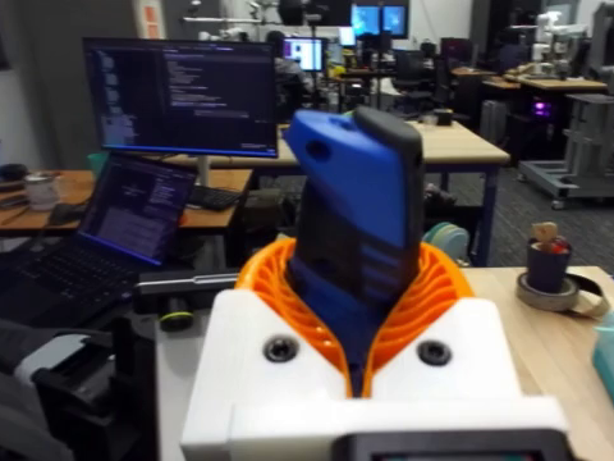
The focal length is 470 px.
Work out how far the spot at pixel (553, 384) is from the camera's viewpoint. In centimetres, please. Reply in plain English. The distance from the camera to the spot at pixel (553, 384) is 63.1 centimetres.
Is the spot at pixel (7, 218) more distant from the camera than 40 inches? yes
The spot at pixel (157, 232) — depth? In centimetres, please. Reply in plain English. Looking through the camera, the spot at pixel (157, 232) is about 101.2 centimetres away.
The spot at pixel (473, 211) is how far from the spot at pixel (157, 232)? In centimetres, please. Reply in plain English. The 3D distance between the spot at pixel (157, 232) and the spot at pixel (473, 211) comes to 172.5 centimetres.
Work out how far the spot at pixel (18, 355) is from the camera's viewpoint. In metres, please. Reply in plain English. The distance from the camera to the spot at pixel (18, 355) is 0.402 metres.
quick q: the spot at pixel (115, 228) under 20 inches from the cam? no
